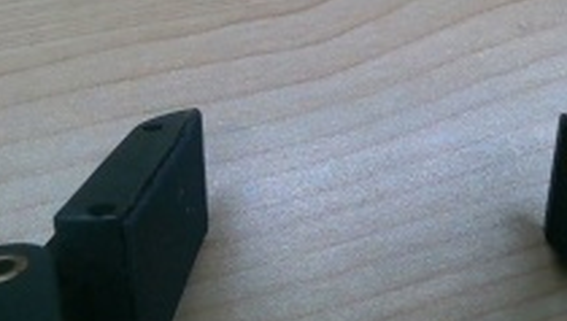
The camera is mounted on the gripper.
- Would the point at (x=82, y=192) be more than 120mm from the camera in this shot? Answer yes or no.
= no
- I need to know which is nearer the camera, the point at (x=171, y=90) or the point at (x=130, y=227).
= point at (x=130, y=227)
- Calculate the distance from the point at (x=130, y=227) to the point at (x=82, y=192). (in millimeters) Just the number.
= 9
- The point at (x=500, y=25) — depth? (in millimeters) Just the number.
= 126
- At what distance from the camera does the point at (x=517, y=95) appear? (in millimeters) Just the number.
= 118
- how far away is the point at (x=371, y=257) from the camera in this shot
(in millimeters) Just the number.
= 105
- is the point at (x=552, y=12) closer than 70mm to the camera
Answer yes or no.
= no
